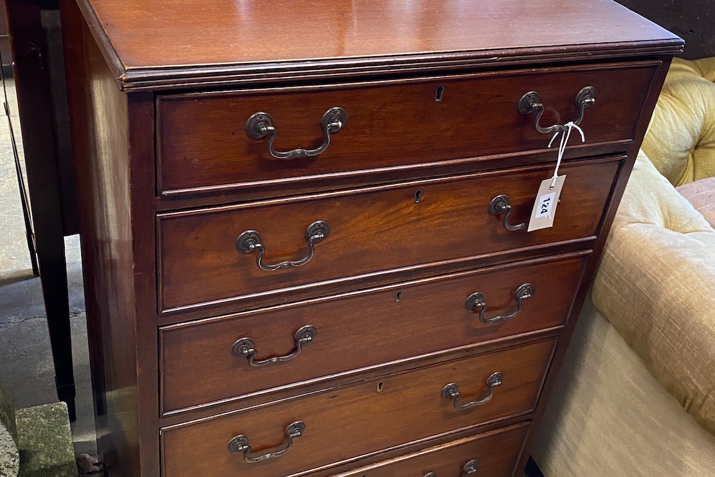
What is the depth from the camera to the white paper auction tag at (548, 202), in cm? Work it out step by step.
Opposite edges: (555, 174), (540, 229)
True span across the line of sight ≈ 7.3 cm
Apparent span = sqrt((555 - 540)^2 + (229 - 174)^2) = 57 px
Focal length ≈ 780 px
Distance = focal length * true span / apparent span = 780 * 7.3 / 57 = 99.9 cm
